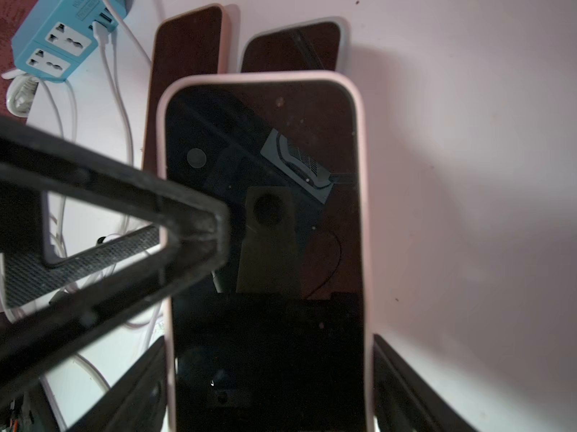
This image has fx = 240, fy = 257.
> how far away is the spot at (45,250) from the camera in this shot
In camera coordinates, the spot at (45,250) has a depth of 9.9cm.
> How far does the camera sit from the spot at (489,413)?
From the lens, the spot at (489,413) is about 11.5cm away.
> Need to know if the spot at (20,15) is further from the camera than the spot at (167,344). (Y/N)
Y
> Out of the spot at (484,50) and the spot at (330,308), which is closer in?
Of the spot at (484,50) and the spot at (330,308), nearest the camera position is the spot at (330,308).
> Between the spot at (45,250) and the spot at (20,15), how far is it?
From the spot at (20,15) to the spot at (45,250) it is 49.8cm.
> Camera distance of the spot at (535,154)?
The spot at (535,154) has a depth from the camera of 11.5cm.
